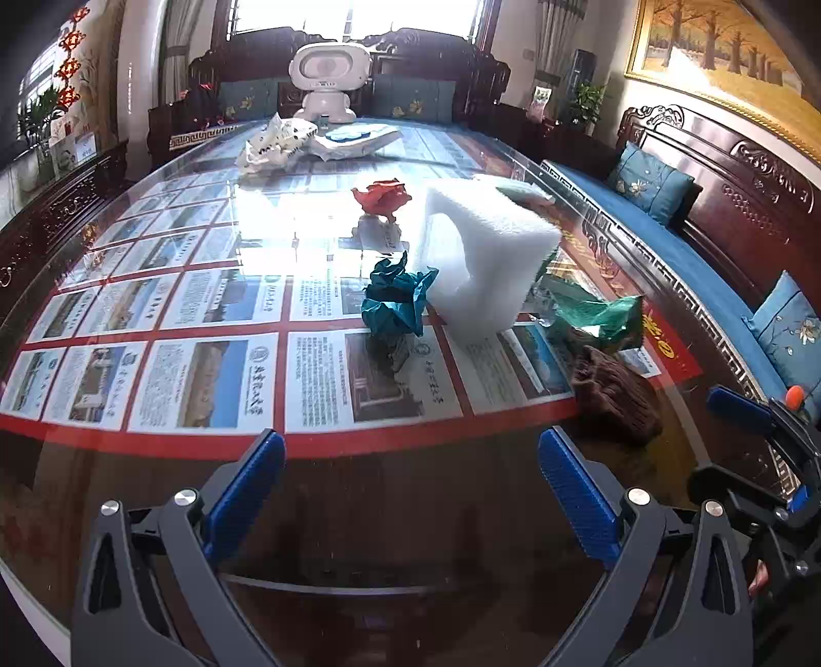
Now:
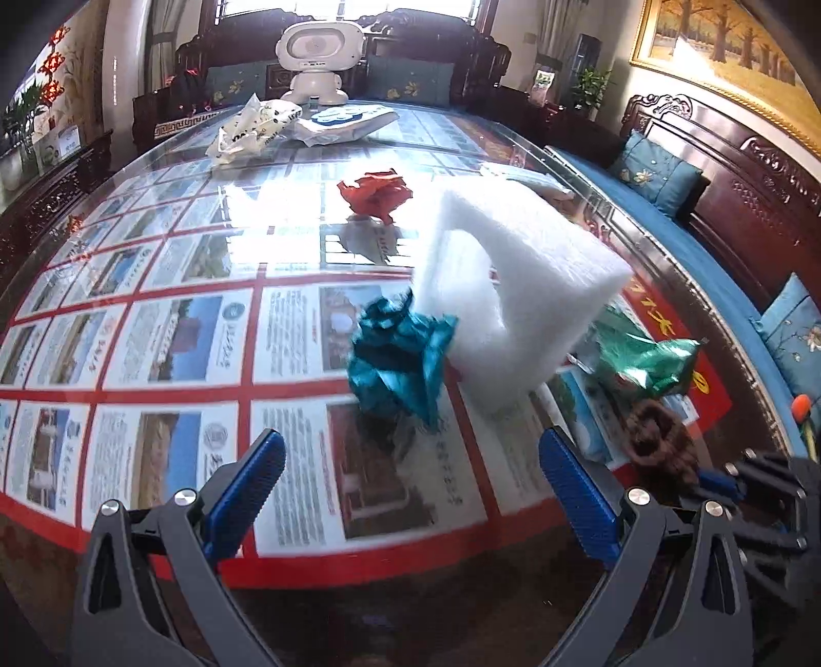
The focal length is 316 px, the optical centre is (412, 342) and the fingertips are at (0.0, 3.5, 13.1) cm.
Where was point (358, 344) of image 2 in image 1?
[368, 288]
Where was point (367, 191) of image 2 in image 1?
[375, 195]
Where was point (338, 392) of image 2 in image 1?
[353, 327]
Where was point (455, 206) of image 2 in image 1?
[435, 197]
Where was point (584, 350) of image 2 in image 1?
[546, 314]
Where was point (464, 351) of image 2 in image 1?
[445, 301]
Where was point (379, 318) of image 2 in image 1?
[384, 270]
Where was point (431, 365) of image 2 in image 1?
[418, 296]
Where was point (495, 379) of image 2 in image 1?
[467, 319]
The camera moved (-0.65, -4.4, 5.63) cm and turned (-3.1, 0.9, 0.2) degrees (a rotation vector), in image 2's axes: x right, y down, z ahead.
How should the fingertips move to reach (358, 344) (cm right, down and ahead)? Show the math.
Same point in image 1: (368, 288)
Lens distortion: small
Without the rotation = (368, 288) rotated by (3.1, -0.9, -0.2) degrees = (362, 270)
Shift in y = 270 - 344 = -74 px
Pixels from centre = 270 - 342 = -72 px
Depth = (focal length * move down - pixels from centre * move ahead) / shift = (316 * (-4.4) - (-72) * 5.63) / (-74) = (-1390.4 - (-405.36)) / (-74) = -985.04 / (-74) = 13.3 cm
Right of the camera = (x - centre x) * depth / focal length = (358 - 412) * 13.3 / 316 = -2.3 cm
Down from the camera = (y - centre y) * depth / focal length = (344 - 342) * 13.3 / 316 = 0.1 cm
From the fingertips = (right, down, depth) - fingertips = (-2.3, 0.1, 13.3) - (0.0, 3.5, 13.1) = (-2.3, -3.4, 0.2) cm
If I closed now, would that point be between the fingertips? no
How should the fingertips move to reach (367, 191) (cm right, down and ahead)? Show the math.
Same point in image 1: (375, 195)
Lens distortion: too large to triangulate
Depth ≈ 22.4 cm
Right of the camera ≈ -3.5 cm
Down from the camera ≈ -11.7 cm
From the fingertips = (right, down, depth) - fingertips = (-3.5, -11.7, 22.4) - (0.0, 3.5, 13.1) = (-3.5, -15.2, 9.3) cm
If I closed now, would that point be between the fingertips? no
